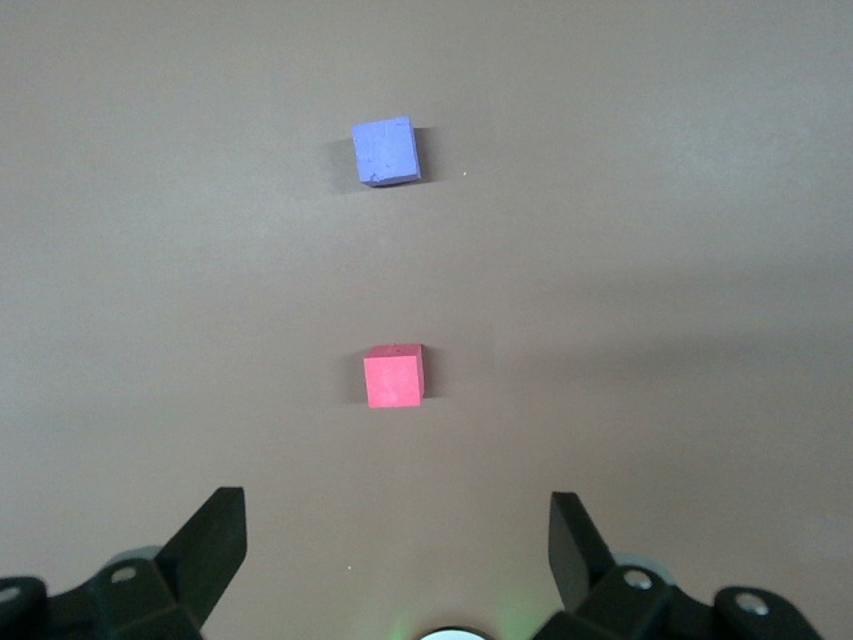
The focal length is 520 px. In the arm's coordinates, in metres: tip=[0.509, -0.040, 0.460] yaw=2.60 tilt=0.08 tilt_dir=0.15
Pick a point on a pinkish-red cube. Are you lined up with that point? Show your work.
Pinkish-red cube: at (392, 366)
Spot straight below the gripper: (446, 323)
Error right in the image ~ -0.058 m
Error up in the image ~ -0.039 m
Image right, in the arm's axes = (cos(yaw), sin(yaw)) = (cos(2.60), sin(2.60)) = (-0.857, 0.516)
Image up, in the arm's axes = (-sin(yaw), cos(yaw)) = (-0.516, -0.857)
Move = error right * image right + error up * image up = -0.058 * (-0.857, 0.516) + (-0.039) * (-0.516, -0.857) = (0.070, 0.003) m
Target = tip + move = (0.509, -0.040) + (0.070, 0.003) = (0.579, -0.037) m
Length of the move = sqrt(0.070**2 + 0.003**2) = 0.070 m
Lined up (within 0.02 m)? 0.070 >= 0.02, so no
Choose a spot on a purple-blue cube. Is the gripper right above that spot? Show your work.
Purple-blue cube: at (387, 152)
Spot straight below the gripper: (446, 323)
Error right in the image ~ -0.057 m
Error up in the image ~ 0.188 m
Image right, in the arm's axes = (cos(yaw), sin(yaw)) = (cos(2.60), sin(2.60)) = (-0.857, 0.516)
Image up, in the arm's axes = (-sin(yaw), cos(yaw)) = (-0.516, -0.857)
Move = error right * image right + error up * image up = -0.057 * (-0.857, 0.516) + 0.188 * (-0.516, -0.857) = (-0.048, -0.191) m
Target = tip + move = (0.509, -0.040) + (-0.048, -0.191) = (0.461, -0.231) m
Length of the move = sqrt((-0.048)**2 + (-0.191)**2) = 0.197 m
Lined up (within 0.02 m)? 0.197 >= 0.02, so no
